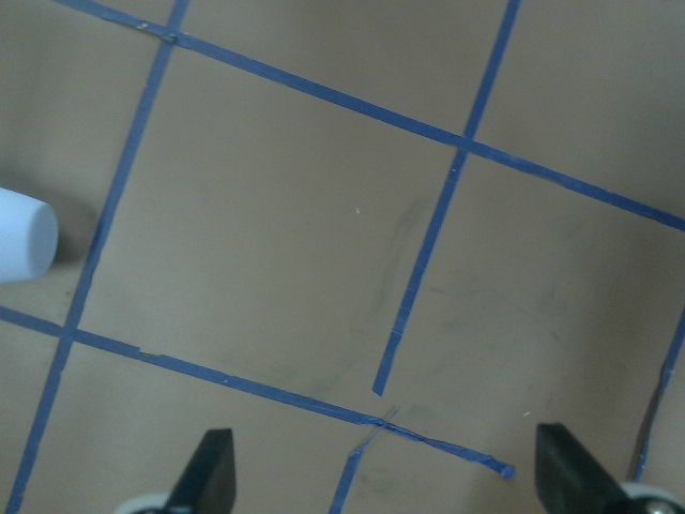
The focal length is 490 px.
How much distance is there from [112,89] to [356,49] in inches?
7.30

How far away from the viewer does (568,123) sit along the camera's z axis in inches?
15.76

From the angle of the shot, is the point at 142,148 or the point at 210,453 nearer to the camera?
the point at 210,453

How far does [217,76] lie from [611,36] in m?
0.315

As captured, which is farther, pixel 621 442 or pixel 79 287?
pixel 621 442

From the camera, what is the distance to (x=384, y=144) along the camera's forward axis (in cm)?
38.8

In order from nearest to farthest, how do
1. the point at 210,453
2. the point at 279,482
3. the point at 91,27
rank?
the point at 210,453, the point at 91,27, the point at 279,482

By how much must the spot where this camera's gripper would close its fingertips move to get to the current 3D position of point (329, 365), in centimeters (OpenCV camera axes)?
(-2.7, 3.0, 23.8)

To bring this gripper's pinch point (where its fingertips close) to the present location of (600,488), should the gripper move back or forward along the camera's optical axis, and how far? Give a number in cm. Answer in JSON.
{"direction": "back", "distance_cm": 4.9}

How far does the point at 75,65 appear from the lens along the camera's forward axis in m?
0.363

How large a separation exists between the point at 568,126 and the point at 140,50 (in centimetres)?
33.8

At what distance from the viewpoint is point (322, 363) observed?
1.302ft

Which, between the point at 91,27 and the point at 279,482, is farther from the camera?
the point at 279,482

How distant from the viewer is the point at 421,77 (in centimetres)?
38.7

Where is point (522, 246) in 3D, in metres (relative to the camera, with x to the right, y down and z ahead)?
(0.142, -0.006, 0.404)

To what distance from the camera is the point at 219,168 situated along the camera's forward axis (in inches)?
14.89

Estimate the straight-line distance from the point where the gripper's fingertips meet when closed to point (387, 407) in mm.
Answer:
254

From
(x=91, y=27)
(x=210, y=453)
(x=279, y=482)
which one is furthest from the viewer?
(x=279, y=482)

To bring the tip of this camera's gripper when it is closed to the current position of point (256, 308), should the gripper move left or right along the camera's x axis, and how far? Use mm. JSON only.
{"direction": "left", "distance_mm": 84}

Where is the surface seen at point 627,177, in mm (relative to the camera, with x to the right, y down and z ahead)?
(231, -63, 408)

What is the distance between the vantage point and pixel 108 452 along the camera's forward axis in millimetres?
387

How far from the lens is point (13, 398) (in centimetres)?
37.8

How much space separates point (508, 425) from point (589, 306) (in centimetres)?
12.0

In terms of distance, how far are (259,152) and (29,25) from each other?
18.8cm

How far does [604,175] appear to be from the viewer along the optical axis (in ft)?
1.332

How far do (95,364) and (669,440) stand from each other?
1.587ft

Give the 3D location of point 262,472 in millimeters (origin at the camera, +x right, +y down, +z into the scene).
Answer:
(-70, 177, 399)
